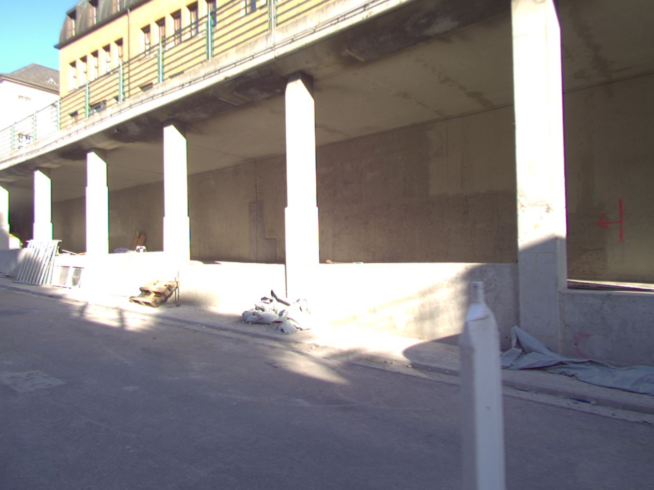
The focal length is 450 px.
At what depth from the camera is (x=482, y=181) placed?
10896 mm

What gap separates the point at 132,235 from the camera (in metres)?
20.9

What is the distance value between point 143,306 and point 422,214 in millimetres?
7183

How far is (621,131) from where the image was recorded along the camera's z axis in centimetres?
913

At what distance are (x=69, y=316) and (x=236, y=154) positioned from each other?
7451 mm

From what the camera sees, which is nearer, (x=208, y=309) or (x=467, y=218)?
(x=208, y=309)

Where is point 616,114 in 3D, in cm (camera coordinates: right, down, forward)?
(578, -253, 916)

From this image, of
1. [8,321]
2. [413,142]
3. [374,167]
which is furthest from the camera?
[374,167]

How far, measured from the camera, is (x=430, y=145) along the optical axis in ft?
38.4

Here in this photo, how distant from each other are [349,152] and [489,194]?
4.33 m

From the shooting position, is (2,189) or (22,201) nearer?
(2,189)

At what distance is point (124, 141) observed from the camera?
1256 centimetres

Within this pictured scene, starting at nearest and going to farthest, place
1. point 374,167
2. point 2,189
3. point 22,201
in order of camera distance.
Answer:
1. point 374,167
2. point 2,189
3. point 22,201

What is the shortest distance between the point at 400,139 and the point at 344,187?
7.25ft

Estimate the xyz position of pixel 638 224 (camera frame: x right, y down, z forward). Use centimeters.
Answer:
(605, -40, 896)

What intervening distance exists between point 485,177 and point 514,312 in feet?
18.9

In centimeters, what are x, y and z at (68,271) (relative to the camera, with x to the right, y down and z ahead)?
(-819, 81, 1417)

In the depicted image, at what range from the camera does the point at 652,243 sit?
8.83 m

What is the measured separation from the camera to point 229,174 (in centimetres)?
1678

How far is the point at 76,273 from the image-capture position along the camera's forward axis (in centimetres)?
1385

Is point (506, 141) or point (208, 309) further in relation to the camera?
point (506, 141)

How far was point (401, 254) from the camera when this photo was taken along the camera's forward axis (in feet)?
40.2

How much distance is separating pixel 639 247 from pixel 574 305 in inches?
189
